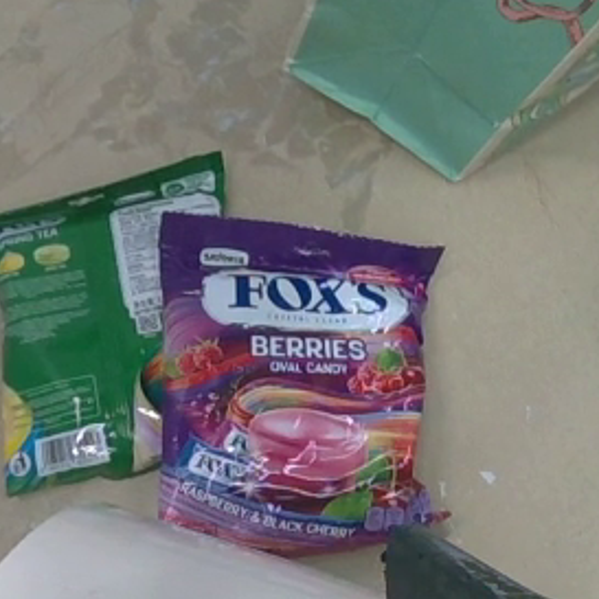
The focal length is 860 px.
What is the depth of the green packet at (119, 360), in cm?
45.0
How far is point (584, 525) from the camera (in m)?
0.39
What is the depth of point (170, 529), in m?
0.25
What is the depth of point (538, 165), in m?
0.44
